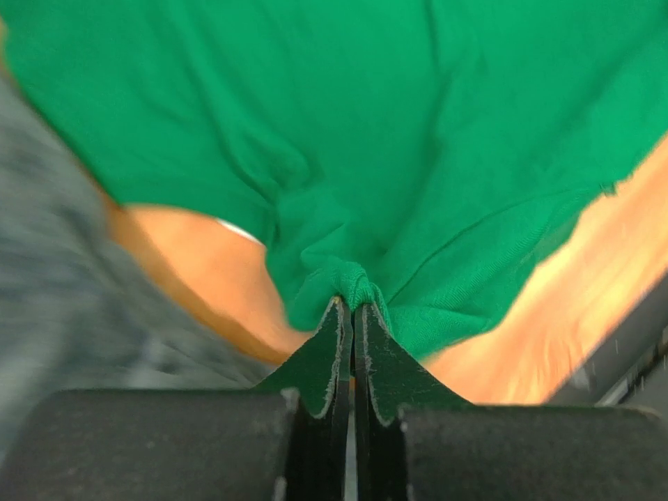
How far is the point at (49, 28) from where the picture was taken in cm? Just the number.
Answer: 33.1
Looking at this photo, what's the depth of the point at (189, 26) in cm? Just the number.
Answer: 31.4
Checking: how far is the point at (134, 21) from my camera right now in cm? Just the number.
Answer: 32.3
How far away does the point at (103, 364) sit from the point where this was shot in cm? Just the number.
Answer: 22.6
Looking at this photo, what's the depth of the point at (468, 36) in cm? Just the number.
Answer: 30.2
How much more remote from the camera is the point at (177, 86) than the point at (413, 373) in cm? Just the number.
Answer: 23.3
The point at (49, 28) and the point at (413, 373): distance in cm? Just the number.
Answer: 37.5
